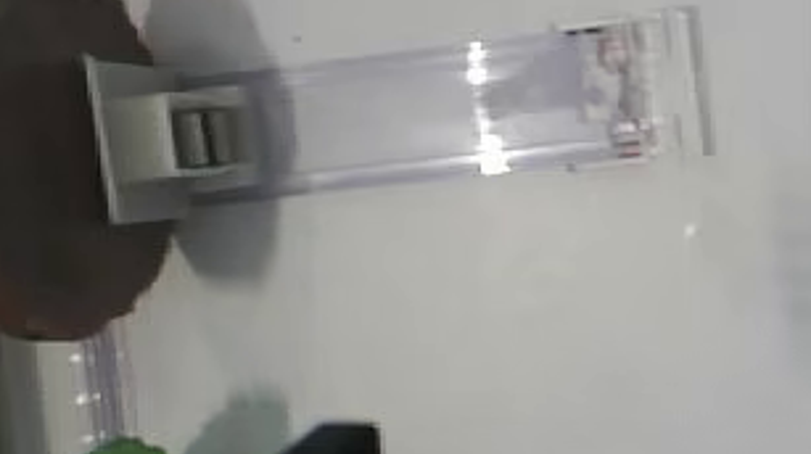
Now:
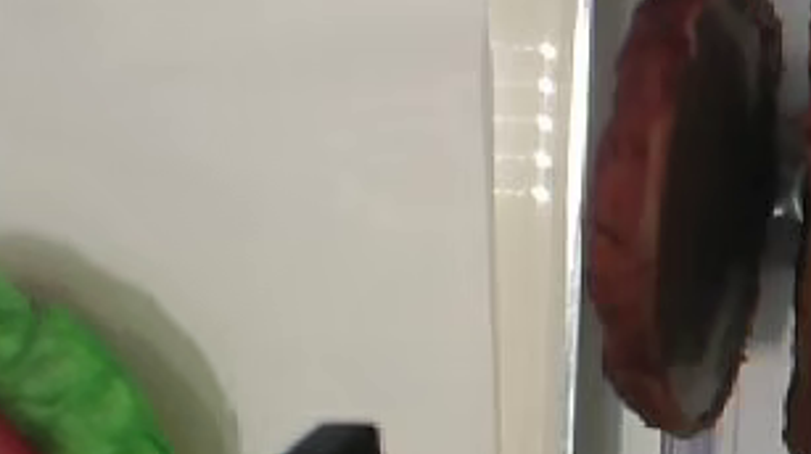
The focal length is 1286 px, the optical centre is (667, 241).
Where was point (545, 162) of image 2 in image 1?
out of view
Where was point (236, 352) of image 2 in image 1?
out of view
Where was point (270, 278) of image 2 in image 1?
out of view
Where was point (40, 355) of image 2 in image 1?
out of view
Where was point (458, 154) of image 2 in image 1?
out of view
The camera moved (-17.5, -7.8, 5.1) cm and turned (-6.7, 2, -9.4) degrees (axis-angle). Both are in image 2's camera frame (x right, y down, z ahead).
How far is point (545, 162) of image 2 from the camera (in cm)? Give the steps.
Match in image 1: out of view, so can't triangulate
Depth ≈ 29.1 cm
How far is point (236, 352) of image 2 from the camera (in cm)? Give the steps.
Match in image 1: out of view, so can't triangulate
Depth ≈ 30.4 cm
